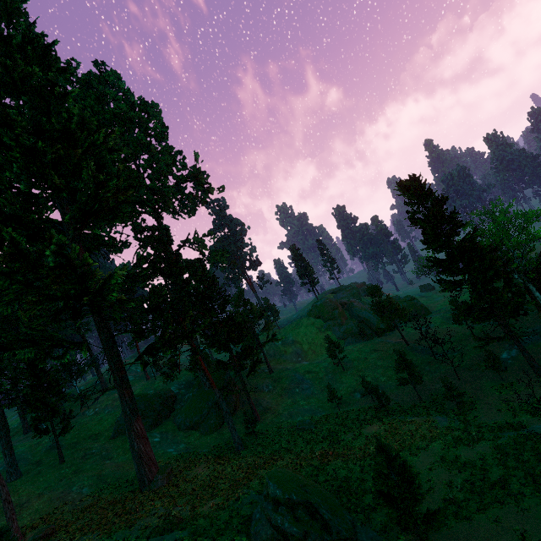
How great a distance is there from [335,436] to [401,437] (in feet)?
21.6

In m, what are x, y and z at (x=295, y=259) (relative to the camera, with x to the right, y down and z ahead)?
(6.55, -2.78, 71.06)

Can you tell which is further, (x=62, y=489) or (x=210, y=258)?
(x=210, y=258)

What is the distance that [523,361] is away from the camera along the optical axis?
3039 centimetres

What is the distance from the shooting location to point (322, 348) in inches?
2188

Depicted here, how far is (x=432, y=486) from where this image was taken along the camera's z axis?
63.9 feet

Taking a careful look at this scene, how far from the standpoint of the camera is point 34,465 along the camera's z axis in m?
33.8

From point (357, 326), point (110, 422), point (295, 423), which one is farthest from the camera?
point (357, 326)

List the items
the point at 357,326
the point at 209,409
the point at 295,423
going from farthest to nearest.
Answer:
the point at 357,326 > the point at 209,409 > the point at 295,423

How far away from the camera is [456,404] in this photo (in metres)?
27.9

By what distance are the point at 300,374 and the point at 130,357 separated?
55.7 metres

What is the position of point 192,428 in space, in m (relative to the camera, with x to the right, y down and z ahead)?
(-10.89, 22.08, 37.69)

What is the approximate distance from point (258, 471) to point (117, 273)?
21.7 meters

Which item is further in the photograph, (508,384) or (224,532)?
(508,384)

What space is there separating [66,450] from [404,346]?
51721 millimetres

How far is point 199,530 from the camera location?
17516mm

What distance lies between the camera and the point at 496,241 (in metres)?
35.8

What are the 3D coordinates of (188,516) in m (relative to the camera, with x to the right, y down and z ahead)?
(-5.75, 17.38, 19.08)

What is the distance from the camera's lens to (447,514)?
17.0 meters

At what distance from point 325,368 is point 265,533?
32.2 metres

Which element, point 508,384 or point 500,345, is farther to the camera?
point 500,345

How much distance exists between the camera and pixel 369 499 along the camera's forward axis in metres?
19.5

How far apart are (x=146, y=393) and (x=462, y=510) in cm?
4055
